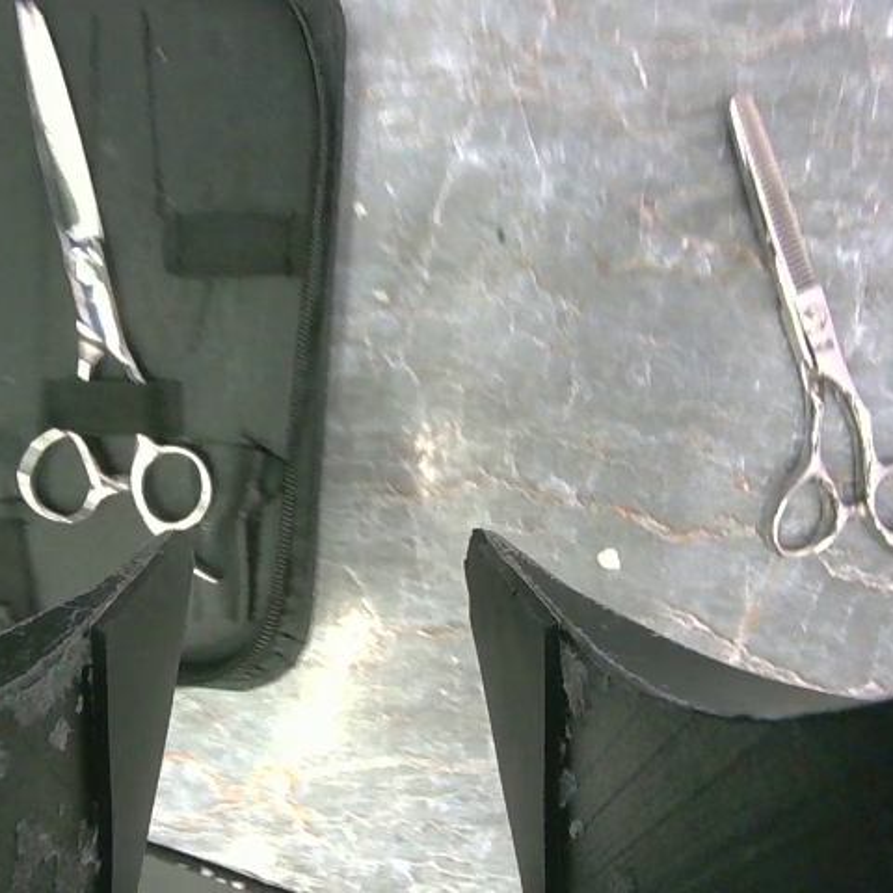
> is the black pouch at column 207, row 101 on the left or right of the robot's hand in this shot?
Left
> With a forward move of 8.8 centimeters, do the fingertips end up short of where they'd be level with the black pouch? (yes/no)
Yes
